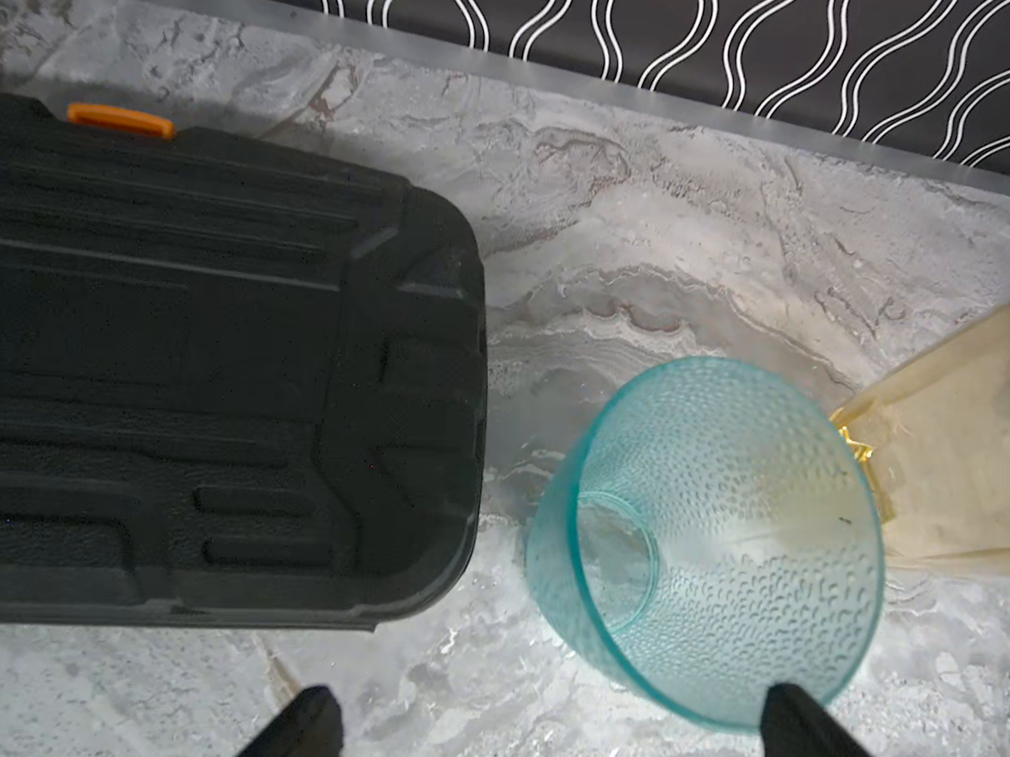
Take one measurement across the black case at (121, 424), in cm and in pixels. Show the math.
Physical size: about 13.7 cm
Edges: (117, 624), (128, 134)
Size in the image = sqrt((128 - 117)^2 + (624 - 134)^2) = 490 px
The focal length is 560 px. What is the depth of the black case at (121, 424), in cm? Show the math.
Depth = focal length * physical size / size in the image = 560 * 13.7 / 490 = 15.7 cm
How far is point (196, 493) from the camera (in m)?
0.149
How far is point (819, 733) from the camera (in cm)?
8.4
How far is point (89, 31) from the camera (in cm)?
25.6
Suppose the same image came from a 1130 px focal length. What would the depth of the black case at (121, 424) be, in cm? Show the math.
Depth = focal length * physical size / size in the image = 1130 * 13.7 / 490 = 31.6 cm
